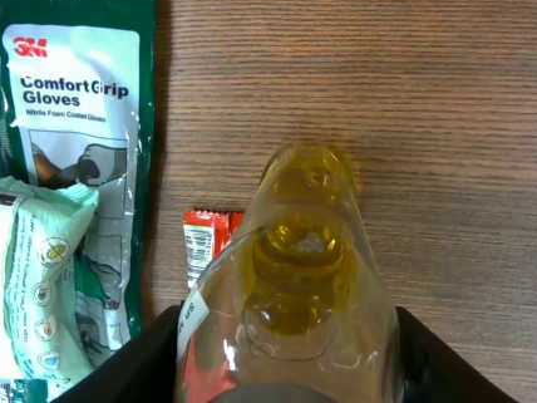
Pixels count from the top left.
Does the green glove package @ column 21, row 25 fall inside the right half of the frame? No
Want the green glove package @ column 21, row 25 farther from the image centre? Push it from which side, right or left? Right
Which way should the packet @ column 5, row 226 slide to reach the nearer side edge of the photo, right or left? Left
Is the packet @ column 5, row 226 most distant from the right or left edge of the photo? Right
